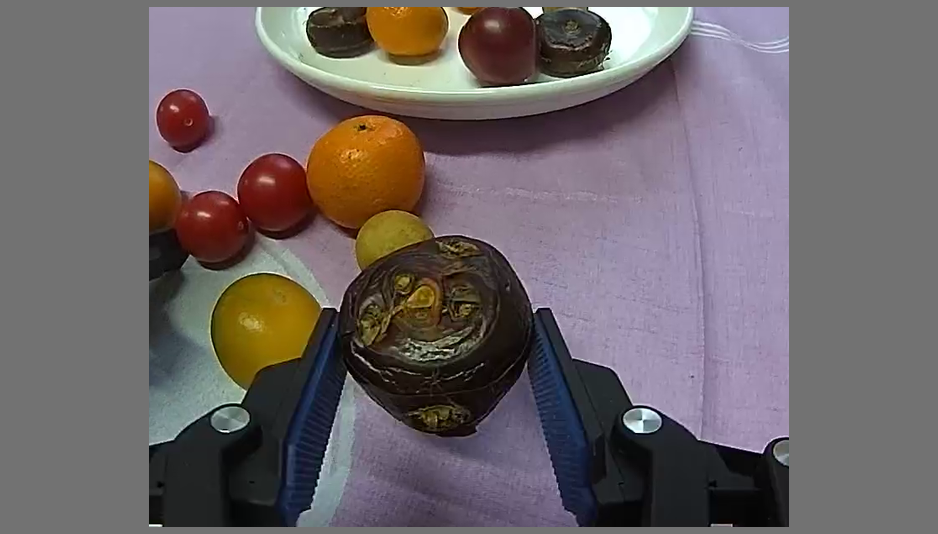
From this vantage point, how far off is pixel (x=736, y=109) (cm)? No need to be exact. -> 23
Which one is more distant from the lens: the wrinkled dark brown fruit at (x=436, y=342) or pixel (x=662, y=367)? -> pixel (x=662, y=367)
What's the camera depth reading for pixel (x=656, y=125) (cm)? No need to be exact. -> 23
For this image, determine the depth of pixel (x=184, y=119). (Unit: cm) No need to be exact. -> 22
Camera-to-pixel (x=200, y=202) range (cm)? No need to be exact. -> 18
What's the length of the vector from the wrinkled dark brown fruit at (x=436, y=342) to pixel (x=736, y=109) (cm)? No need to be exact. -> 21
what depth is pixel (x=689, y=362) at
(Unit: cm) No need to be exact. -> 16
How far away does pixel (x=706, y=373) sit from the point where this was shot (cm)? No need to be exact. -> 16
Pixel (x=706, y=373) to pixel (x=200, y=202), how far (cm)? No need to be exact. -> 19
